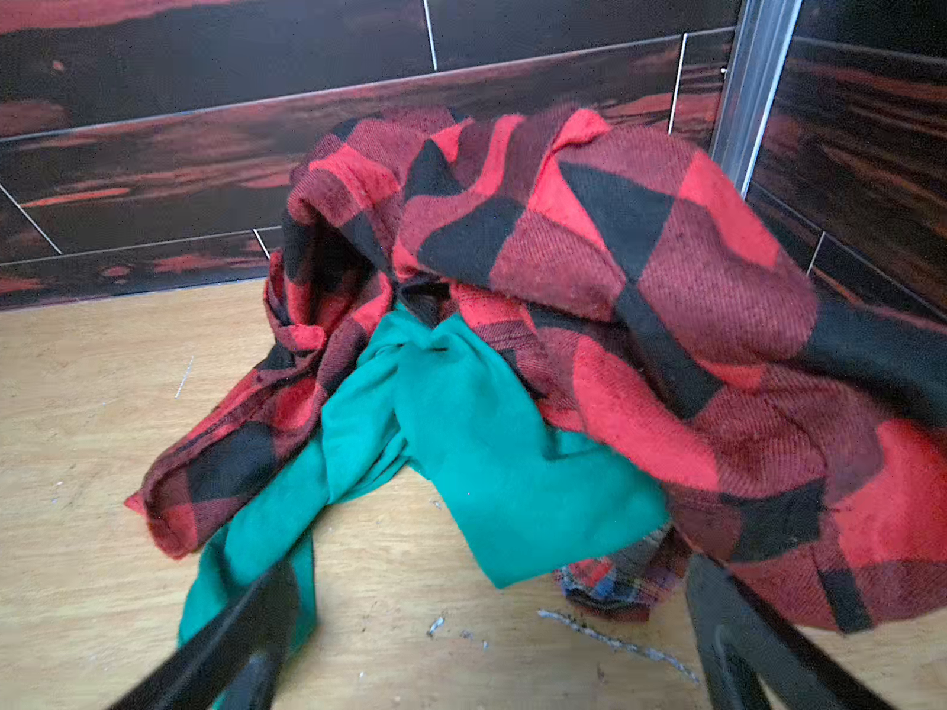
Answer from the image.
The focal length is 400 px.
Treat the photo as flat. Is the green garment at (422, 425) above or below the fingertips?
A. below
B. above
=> B
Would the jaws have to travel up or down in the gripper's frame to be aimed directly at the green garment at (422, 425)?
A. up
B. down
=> B
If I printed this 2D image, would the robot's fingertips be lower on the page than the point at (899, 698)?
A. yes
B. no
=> B
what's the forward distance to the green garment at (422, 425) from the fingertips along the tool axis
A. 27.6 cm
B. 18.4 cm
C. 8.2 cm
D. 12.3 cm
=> C
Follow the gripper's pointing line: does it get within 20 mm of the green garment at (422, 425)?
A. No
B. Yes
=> A
